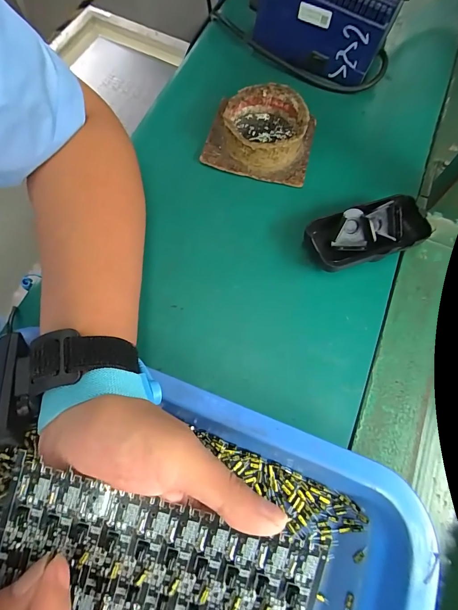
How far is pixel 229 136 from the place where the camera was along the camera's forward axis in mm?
331

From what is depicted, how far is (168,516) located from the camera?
17.2 centimetres

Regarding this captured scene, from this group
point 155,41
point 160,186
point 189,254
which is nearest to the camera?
point 189,254

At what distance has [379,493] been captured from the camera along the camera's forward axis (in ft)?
0.72

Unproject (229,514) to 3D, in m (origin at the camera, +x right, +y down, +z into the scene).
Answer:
(0.000, 0.101, 0.160)

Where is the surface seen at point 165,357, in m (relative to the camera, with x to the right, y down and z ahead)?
(-0.055, 0.045, 0.288)

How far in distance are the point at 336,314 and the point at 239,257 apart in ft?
0.34

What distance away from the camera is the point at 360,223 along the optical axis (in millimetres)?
311

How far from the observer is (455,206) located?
320 mm

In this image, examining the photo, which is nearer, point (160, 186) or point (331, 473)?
point (331, 473)

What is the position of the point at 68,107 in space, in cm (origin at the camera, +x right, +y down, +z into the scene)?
(-11.8, -14.5, 24.5)

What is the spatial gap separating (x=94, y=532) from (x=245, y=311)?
0.630ft

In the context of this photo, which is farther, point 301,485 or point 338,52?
point 338,52

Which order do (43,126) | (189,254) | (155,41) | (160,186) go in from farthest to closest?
1. (155,41)
2. (160,186)
3. (189,254)
4. (43,126)

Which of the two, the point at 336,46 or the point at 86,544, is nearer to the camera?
the point at 86,544

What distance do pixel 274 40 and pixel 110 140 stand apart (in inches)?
10.37

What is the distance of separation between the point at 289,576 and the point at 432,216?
331 mm

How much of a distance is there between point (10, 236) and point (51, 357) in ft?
1.98

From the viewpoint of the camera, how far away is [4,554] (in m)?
0.17

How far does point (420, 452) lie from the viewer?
0.871 feet

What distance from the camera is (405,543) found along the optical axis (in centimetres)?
21.3

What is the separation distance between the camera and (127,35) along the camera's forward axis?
76.2 cm

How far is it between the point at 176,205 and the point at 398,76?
0.32 m
